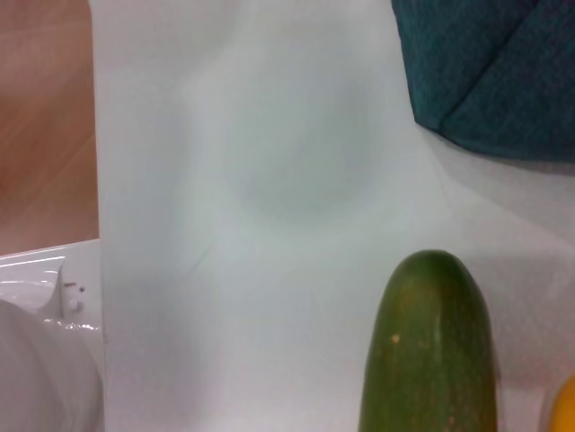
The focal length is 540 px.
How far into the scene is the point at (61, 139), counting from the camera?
1.150 m or so.
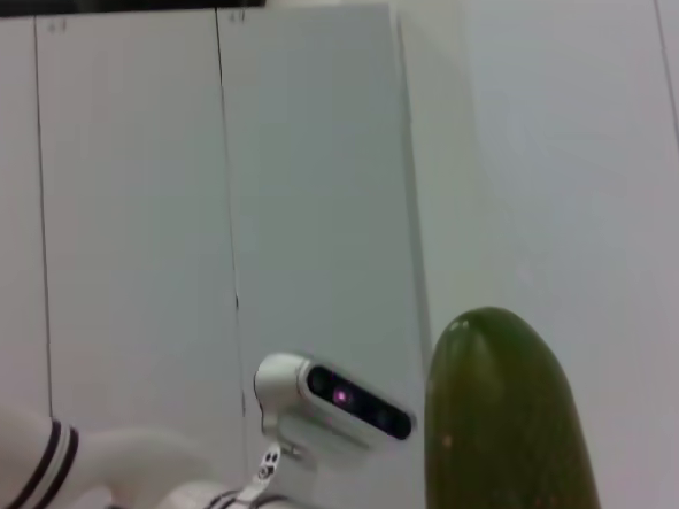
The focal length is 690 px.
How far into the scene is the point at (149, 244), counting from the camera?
1.346 m or so.
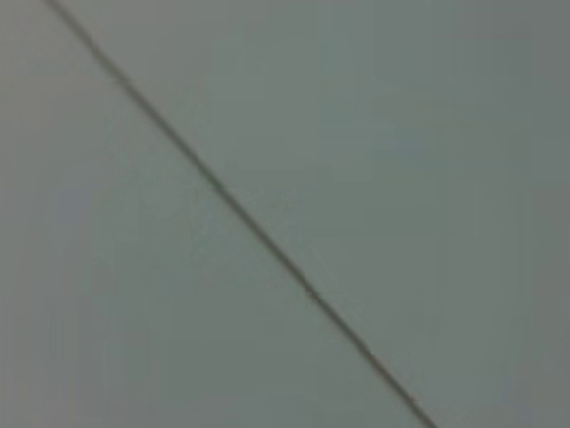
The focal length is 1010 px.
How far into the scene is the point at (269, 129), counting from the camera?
0.523 m or so.
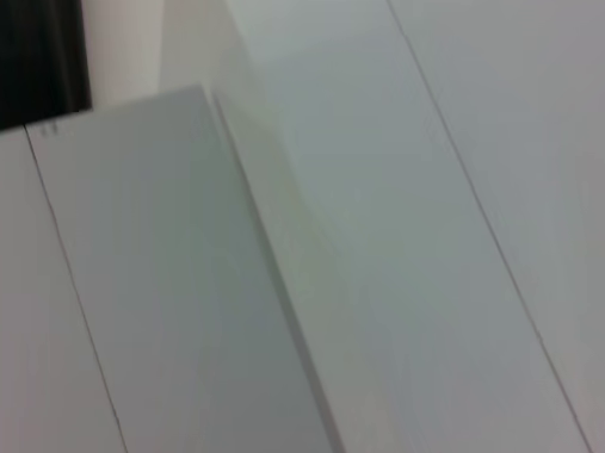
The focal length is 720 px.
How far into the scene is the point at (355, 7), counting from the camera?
0.766 m or so.
